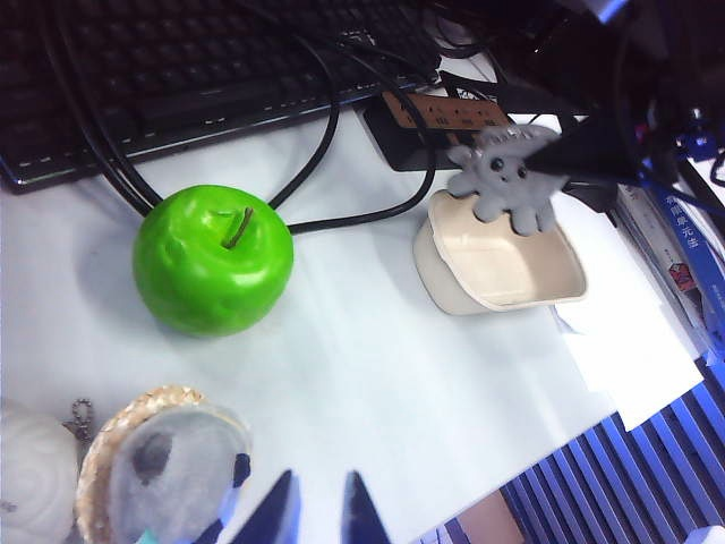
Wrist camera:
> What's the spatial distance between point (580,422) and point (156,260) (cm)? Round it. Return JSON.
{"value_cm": 38}
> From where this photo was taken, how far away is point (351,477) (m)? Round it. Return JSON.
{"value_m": 0.31}
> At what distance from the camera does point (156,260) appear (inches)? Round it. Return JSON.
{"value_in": 10}
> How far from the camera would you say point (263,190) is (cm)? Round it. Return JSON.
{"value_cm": 38}
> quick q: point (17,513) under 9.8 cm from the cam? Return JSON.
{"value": false}
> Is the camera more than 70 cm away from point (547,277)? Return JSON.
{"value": false}
